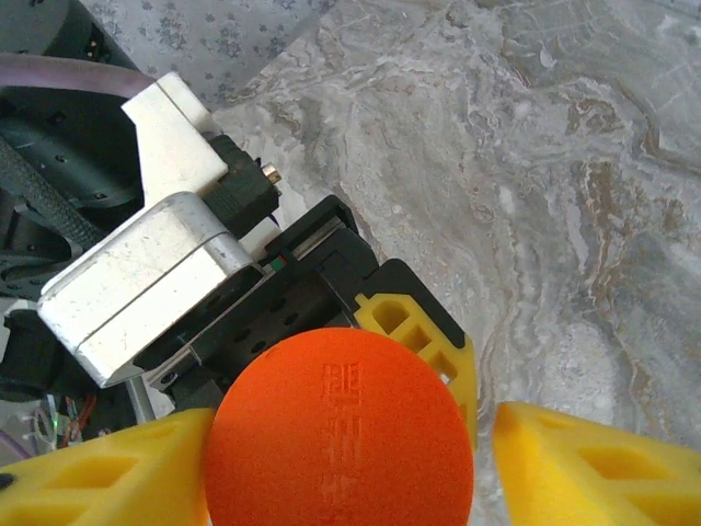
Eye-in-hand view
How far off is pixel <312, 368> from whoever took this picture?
Approx. 8.0 cm
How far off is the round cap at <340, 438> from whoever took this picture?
Approx. 7.5 cm
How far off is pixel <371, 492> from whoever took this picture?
Approx. 7.3 cm
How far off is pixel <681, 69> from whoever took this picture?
Approx. 41.0 cm
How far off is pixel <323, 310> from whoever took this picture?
Approx. 16.3 cm
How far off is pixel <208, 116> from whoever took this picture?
Approx. 10.6 cm
